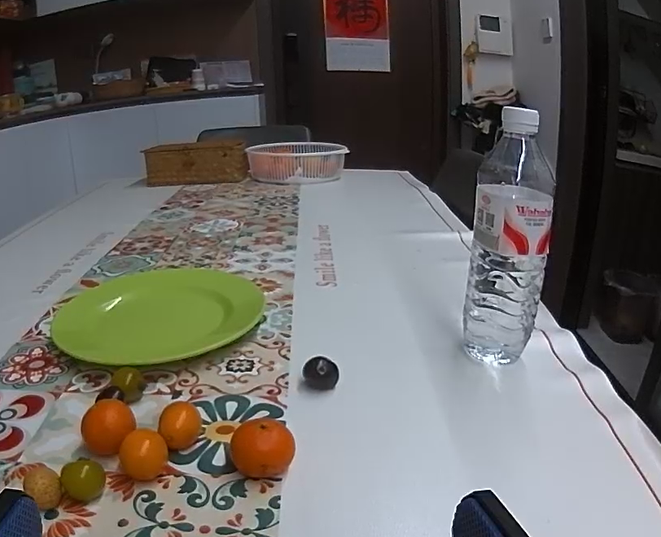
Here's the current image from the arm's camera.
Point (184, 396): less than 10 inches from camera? No
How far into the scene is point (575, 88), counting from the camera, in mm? 1781 millimeters
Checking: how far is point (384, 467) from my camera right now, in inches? 12.1 inches
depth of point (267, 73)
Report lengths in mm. 2300 millimeters
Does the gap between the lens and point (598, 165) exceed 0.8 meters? Yes
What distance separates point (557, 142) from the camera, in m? 1.935 meters
